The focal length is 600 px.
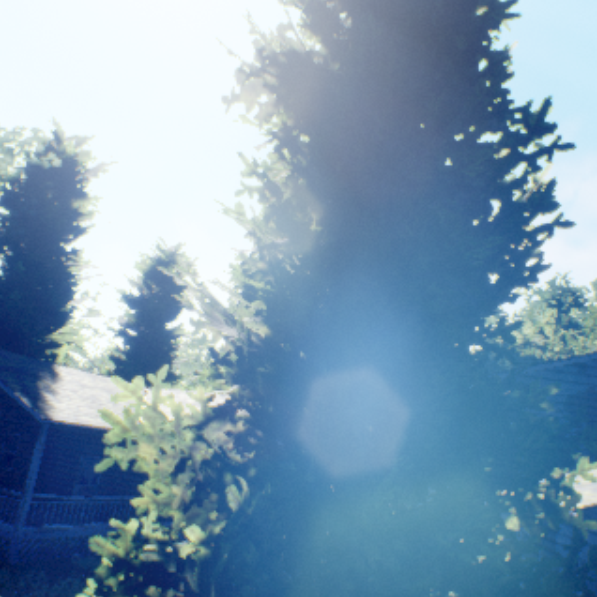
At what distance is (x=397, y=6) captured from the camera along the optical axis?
343 inches

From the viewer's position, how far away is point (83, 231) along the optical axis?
1397 inches

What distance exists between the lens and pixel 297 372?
7.96 m

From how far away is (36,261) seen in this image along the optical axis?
33.2 meters

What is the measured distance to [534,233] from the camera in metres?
8.48

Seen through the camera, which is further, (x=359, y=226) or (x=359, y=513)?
(x=359, y=226)

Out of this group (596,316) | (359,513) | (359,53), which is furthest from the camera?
(596,316)

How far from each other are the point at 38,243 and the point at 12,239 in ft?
4.76

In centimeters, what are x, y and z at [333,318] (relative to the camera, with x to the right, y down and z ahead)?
(49, 27, 821)

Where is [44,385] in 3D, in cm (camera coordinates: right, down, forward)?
(-924, 317, 2209)

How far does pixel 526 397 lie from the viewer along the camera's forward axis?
8341 mm

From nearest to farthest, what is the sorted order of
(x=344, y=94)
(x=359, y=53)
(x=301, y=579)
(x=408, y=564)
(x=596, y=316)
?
(x=301, y=579) → (x=408, y=564) → (x=344, y=94) → (x=359, y=53) → (x=596, y=316)

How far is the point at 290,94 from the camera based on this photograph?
9.47 meters

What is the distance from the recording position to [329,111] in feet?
29.1

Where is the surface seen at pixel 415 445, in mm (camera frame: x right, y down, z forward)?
(1609, 2000, 8113)

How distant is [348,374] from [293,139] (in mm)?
4121

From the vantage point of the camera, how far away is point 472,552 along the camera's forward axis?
20.1ft

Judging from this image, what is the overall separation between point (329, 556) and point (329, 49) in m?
7.16

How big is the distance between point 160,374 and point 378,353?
289cm

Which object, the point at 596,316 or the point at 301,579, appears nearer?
the point at 301,579

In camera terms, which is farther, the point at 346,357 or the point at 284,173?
the point at 284,173

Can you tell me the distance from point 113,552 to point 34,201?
94.2 feet

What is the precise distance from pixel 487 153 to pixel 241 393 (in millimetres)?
4705
